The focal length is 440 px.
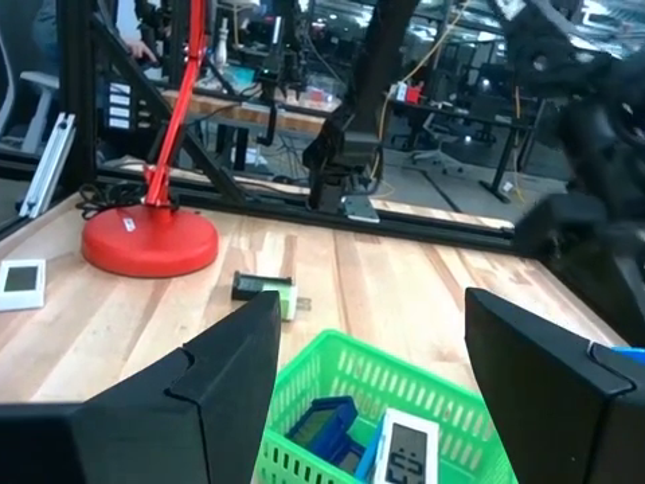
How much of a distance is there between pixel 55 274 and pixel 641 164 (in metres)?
0.515

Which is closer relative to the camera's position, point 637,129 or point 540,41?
point 637,129

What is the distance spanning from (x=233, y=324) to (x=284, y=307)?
34.3 cm

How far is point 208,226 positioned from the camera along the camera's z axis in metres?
0.553

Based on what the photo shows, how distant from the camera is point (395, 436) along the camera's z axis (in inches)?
10.64

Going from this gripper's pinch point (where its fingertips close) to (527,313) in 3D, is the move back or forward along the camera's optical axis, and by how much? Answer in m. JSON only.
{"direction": "back", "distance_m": 0.021}

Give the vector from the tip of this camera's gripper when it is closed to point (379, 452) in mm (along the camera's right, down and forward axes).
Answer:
(19, 107, 150)

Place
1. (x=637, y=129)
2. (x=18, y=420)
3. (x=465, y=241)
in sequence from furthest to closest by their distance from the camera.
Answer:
1. (x=465, y=241)
2. (x=637, y=129)
3. (x=18, y=420)

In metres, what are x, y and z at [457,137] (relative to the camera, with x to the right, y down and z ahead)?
(1.454, -1.118, 4.629)

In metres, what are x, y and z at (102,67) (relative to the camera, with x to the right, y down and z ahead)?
(-0.292, -0.232, 0.591)

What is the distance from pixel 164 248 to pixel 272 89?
136.8 centimetres

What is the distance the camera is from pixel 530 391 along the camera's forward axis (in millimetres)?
76

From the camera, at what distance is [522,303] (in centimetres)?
56.0

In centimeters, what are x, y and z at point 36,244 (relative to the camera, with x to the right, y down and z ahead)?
(-31.0, 0.2, 48.7)

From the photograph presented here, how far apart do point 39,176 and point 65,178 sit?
6.1 centimetres

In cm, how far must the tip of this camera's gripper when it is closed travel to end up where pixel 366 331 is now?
34.7

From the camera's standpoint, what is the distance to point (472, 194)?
13.339 feet

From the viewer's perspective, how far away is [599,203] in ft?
0.979

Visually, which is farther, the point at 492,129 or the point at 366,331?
the point at 492,129

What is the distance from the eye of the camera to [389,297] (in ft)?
1.691

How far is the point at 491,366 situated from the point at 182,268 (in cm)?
43.0

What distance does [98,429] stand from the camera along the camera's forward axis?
0.040 m

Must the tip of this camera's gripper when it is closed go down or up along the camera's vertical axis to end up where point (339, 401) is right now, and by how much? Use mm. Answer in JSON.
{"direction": "down", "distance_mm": 96}

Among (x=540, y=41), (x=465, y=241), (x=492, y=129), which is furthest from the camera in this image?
(x=492, y=129)

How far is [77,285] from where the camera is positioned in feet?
1.421

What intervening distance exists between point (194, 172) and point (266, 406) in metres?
0.705

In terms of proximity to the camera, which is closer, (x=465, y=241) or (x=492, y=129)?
(x=465, y=241)
